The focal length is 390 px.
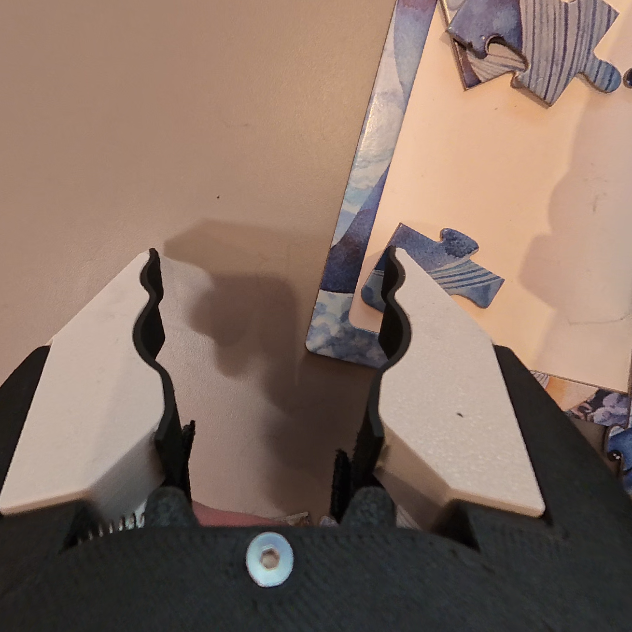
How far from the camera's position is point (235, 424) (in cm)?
16.9

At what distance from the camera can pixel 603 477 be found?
0.070 metres

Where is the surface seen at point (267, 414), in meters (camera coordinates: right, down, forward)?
(-0.022, 0.042, 0.169)

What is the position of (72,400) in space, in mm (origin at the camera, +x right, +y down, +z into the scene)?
(-48, 16, 72)

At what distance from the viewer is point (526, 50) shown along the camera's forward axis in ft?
0.456

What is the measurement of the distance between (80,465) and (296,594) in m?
0.039

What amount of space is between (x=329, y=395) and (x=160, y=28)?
156 mm

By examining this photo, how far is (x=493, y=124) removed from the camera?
0.479 feet

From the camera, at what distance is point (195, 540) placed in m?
0.052

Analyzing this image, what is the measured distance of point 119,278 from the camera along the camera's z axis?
0.346ft

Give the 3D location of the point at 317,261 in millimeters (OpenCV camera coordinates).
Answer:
(-1, -22, 155)

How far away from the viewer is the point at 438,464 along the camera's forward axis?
0.225 feet

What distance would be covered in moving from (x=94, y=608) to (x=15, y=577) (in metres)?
0.014

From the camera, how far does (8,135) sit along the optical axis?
0.134m

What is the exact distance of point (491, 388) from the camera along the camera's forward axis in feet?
0.273

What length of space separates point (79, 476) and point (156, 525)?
16 mm

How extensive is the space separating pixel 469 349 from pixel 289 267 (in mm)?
81

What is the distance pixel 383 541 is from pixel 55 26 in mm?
186
